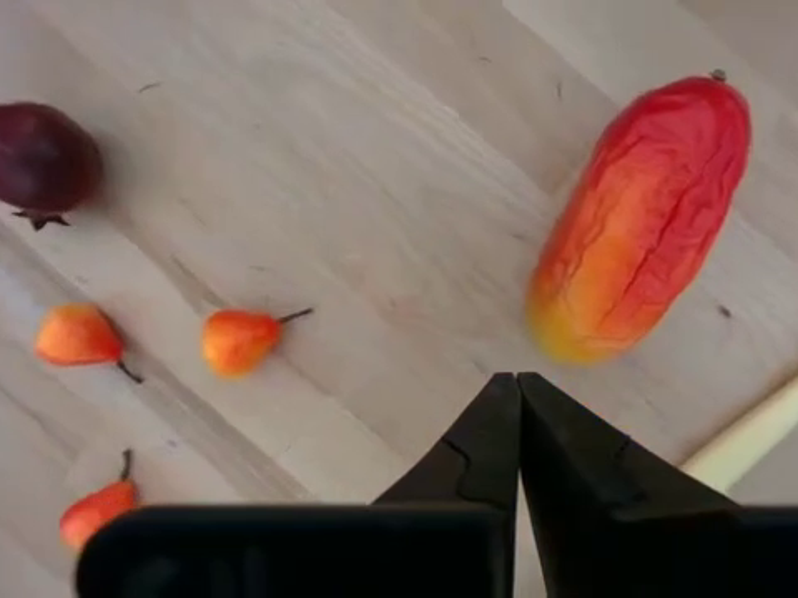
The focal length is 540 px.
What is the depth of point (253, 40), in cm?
25.4
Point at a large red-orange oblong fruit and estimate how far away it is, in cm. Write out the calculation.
Position in the image: (642, 221)
Edges: (569, 361), (716, 74)
Apparent size = sqrt((716 - 569)**2 + (361 - 74)**2) = 322 px
Physical size ~ 11.4 cm
Depth = focal length * physical size / apparent size = 540 * 11.4 / 322 = 19.1 cm
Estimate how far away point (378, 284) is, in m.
0.259
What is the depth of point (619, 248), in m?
0.188
